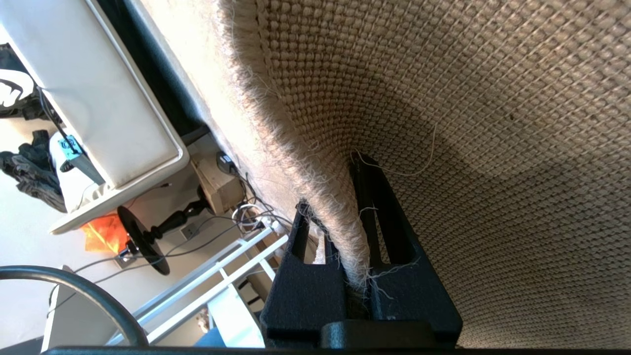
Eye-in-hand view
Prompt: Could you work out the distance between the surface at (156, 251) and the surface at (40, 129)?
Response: 0.79m.

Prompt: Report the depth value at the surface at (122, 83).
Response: 1.13m.

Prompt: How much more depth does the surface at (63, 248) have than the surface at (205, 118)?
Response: 0.37m.

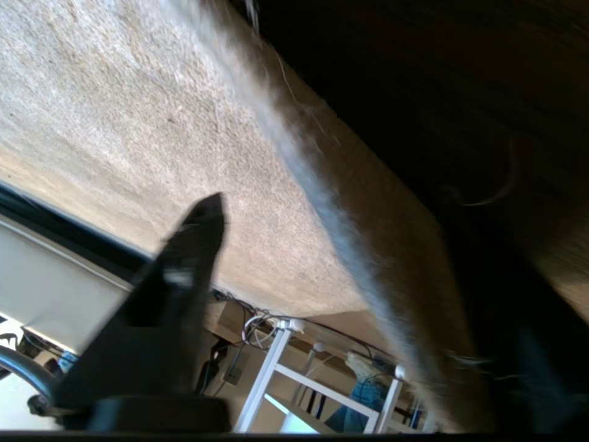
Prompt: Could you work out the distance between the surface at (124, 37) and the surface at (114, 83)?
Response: 0.07m.

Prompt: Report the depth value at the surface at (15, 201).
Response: 1.68m.

